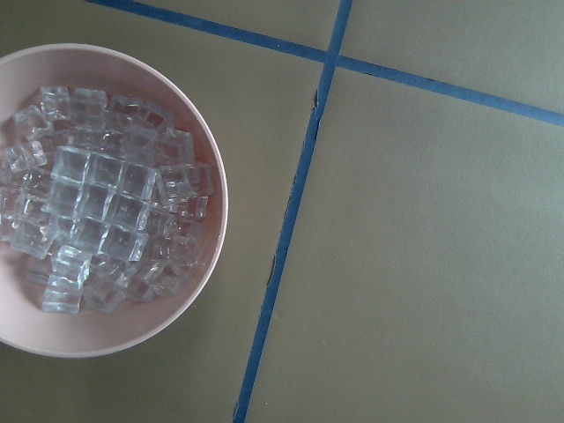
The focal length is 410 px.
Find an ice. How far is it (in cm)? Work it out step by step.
Location: (30, 121)
Edges: (20, 132), (41, 114)
Size in the image = sqrt((41 - 20)^2 + (132 - 114)^2) = 28 px
Physical size: about 2.1 cm
Depth = focal length * physical size / size in the image = 410 * 2.1 / 28 = 30.8 cm
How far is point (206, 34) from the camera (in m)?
0.35
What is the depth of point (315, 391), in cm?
36.2
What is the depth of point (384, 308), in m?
0.36
